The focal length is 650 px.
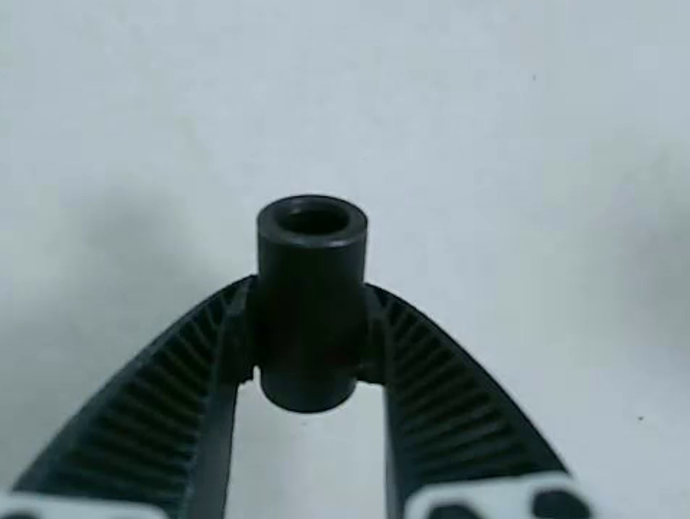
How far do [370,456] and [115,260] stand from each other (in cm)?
7.4

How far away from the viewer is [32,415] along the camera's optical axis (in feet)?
0.426

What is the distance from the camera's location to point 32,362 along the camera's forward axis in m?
0.131

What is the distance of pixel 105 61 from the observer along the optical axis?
0.144 meters

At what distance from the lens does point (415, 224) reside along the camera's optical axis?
171 mm

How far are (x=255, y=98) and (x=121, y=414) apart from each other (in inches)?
3.46

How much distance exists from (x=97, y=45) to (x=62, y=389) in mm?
75

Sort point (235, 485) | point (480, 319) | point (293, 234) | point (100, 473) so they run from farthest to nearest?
point (480, 319) > point (235, 485) > point (293, 234) > point (100, 473)

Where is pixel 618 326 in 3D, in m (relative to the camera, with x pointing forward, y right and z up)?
(0.196, 0.082, -0.020)

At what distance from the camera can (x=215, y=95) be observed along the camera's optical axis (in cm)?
15.4

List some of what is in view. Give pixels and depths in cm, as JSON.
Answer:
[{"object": "sleeve", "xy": [311, 281], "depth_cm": 11.1}]

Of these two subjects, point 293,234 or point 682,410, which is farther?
point 682,410

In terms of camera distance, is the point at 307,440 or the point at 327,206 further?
the point at 307,440

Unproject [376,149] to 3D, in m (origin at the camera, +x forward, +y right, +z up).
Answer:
(0.170, 0.008, 0.029)

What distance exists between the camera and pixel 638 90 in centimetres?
21.4

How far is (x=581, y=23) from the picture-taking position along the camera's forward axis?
20.8 centimetres

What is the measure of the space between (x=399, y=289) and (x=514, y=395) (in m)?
0.044

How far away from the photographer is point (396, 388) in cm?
10.4
